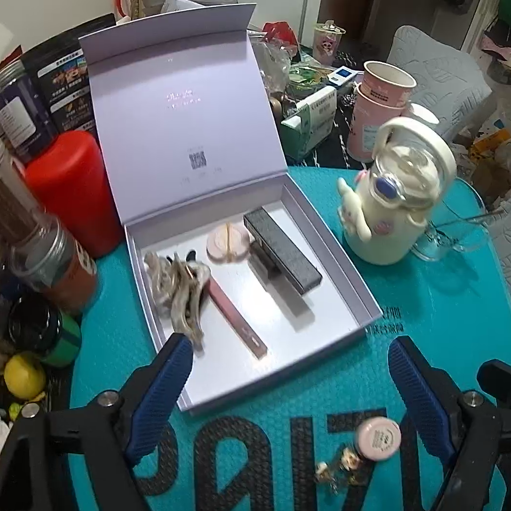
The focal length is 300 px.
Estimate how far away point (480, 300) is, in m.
0.379
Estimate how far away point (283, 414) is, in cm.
28.1
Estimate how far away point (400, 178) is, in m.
0.275
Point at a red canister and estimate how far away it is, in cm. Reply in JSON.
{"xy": [71, 191], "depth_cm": 25.3}
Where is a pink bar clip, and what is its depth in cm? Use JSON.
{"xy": [236, 317], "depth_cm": 31.8}
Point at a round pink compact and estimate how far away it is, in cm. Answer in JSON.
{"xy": [229, 244], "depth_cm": 36.4}
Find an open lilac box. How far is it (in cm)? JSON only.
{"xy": [357, 288], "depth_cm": 32.3}
